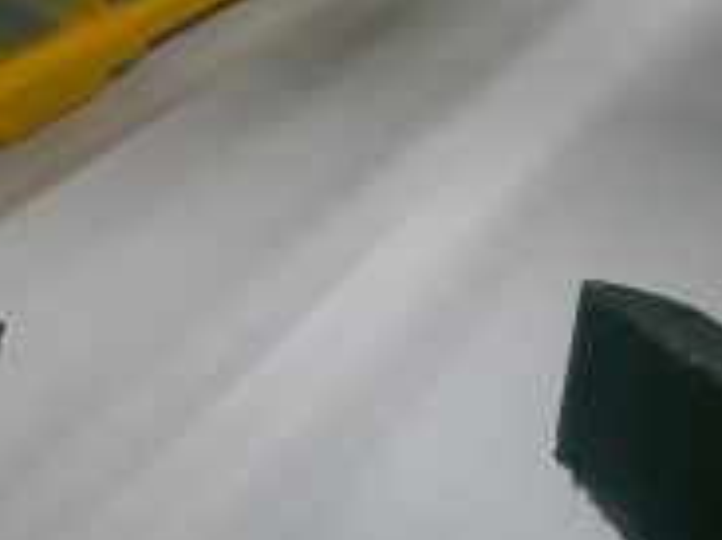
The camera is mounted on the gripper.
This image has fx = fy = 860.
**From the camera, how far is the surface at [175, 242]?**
Around 28.3 centimeters.

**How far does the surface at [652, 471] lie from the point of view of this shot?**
Roughly 9.3 centimeters.

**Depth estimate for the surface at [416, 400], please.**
It's 25.6 centimeters away.

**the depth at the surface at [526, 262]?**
Depth: 30.7 centimeters.

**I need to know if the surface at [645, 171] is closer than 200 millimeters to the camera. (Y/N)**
N

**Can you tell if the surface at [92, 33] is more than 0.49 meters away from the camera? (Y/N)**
N

